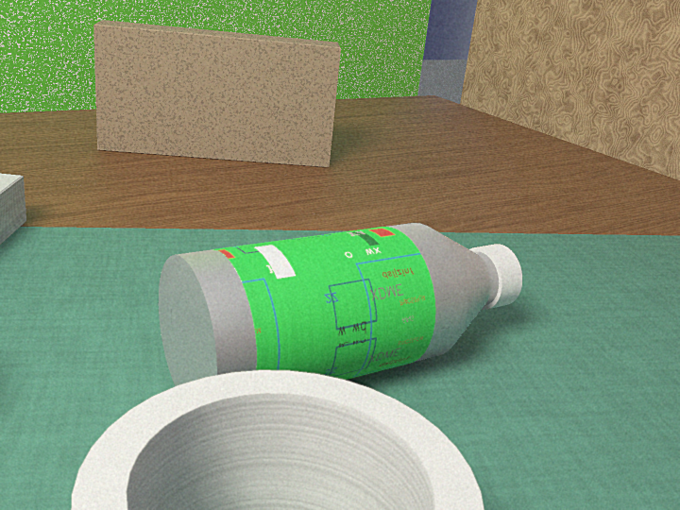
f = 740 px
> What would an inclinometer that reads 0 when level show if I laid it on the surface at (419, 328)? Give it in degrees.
88
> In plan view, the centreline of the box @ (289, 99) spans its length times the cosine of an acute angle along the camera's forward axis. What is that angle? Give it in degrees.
83
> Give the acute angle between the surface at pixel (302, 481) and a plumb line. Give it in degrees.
0
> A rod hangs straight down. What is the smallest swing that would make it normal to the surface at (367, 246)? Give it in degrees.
13
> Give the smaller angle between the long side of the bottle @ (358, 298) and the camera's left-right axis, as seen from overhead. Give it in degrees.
31
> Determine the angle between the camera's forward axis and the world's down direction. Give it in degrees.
66
